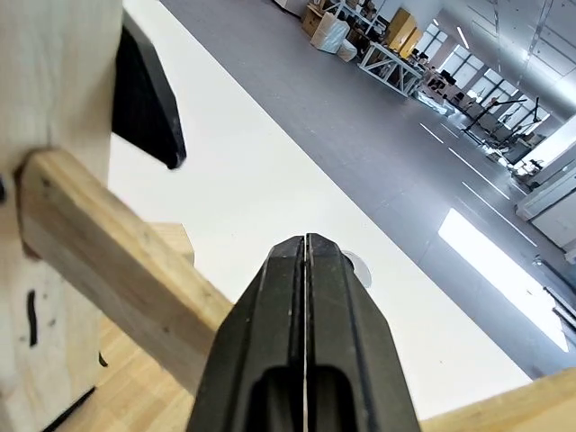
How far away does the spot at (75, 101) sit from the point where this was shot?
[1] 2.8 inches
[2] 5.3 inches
[1]
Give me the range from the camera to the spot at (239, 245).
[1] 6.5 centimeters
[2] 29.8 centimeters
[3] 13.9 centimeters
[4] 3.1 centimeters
[2]
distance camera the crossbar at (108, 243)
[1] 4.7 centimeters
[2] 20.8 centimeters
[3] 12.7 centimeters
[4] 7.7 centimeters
[4]
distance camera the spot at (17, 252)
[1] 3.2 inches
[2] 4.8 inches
[1]
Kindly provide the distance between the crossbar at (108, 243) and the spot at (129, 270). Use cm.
0.9 centimeters
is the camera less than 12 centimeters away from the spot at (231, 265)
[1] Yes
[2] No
[2]
